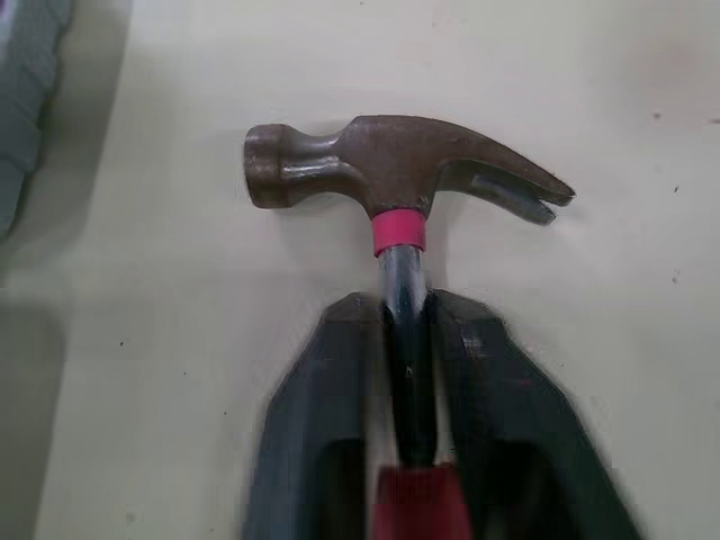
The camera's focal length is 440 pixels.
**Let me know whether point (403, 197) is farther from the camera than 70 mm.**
yes

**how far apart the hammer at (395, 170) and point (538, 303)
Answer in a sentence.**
As the crow flies, the hammer at (395, 170) to point (538, 303) is 45 mm.

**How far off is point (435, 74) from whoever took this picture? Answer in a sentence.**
The distance between the camera and point (435, 74) comes out to 122 mm.

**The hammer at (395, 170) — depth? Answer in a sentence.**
The z-distance from the camera to the hammer at (395, 170) is 99 mm.

